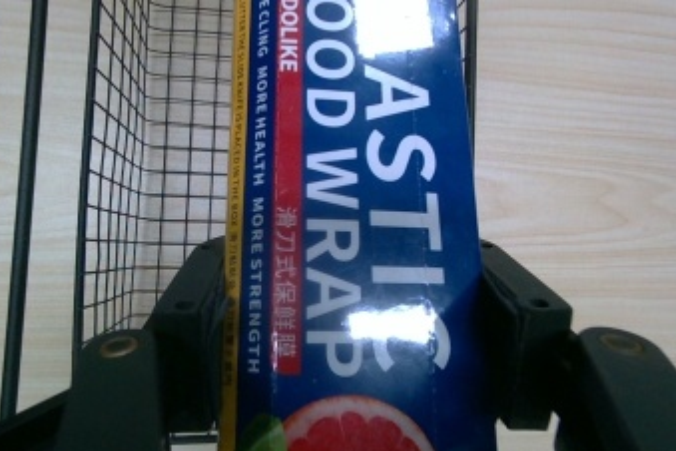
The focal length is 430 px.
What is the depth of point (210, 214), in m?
0.236
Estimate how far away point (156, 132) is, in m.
0.232
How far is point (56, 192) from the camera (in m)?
0.227
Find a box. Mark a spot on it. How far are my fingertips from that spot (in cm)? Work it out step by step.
Where the fingertips would meet: at (338, 268), depth ≈ 11.4 cm
Box: at (351, 394), depth ≈ 6.9 cm
Ahead = object depth - fingertip depth = 6.9 - 11.4 = -4.5 cm
Right of the fingertips ≈ -0.1 cm
Down from the fingertips ≈ 1.7 cm
Total distance = √(ahead² + right² + down²) = √((-4.5)² + (-0.1)² + 1.7²) = 4.8 cm
